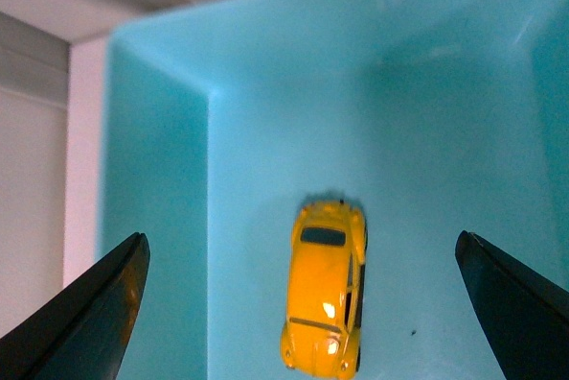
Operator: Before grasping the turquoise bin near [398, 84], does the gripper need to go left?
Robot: no
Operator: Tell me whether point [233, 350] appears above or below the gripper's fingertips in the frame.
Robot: below
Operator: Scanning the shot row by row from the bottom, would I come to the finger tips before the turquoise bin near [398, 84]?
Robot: yes
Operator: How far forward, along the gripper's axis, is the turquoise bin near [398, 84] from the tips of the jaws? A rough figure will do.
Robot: ~7 in
